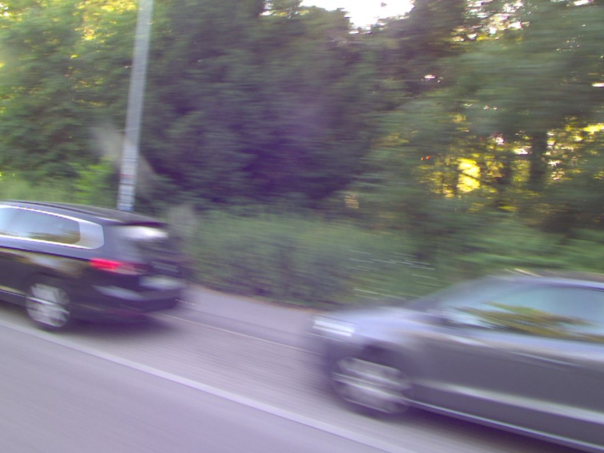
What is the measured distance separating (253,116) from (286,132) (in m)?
0.79

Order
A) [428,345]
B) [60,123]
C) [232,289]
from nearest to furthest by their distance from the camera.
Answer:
[428,345], [232,289], [60,123]

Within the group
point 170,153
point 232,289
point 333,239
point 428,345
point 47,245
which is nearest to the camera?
point 428,345

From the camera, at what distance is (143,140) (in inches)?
519

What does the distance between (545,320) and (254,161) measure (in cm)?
828

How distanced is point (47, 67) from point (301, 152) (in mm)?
8001

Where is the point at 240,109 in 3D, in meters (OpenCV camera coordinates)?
(-1.30, -2.35, 11.71)

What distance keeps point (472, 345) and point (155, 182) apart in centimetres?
1059

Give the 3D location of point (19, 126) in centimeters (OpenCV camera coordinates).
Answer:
(-822, -281, 1577)

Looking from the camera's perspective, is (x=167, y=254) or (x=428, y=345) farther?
(x=167, y=254)

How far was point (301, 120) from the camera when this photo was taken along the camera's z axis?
12.2m

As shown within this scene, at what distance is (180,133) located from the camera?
1165 cm

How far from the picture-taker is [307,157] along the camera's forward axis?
39.8 feet

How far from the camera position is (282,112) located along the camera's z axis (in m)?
11.4

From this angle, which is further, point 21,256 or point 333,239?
point 333,239

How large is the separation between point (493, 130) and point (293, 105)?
4.85 metres

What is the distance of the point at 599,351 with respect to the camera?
4357 mm

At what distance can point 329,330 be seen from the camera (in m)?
5.45

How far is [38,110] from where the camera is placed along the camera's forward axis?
16715 mm

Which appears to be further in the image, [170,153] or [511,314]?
[170,153]

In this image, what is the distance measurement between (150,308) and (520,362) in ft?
13.0

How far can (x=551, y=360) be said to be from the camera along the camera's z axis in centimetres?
441

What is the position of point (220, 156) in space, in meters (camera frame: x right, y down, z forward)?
(-1.72, -1.41, 11.68)
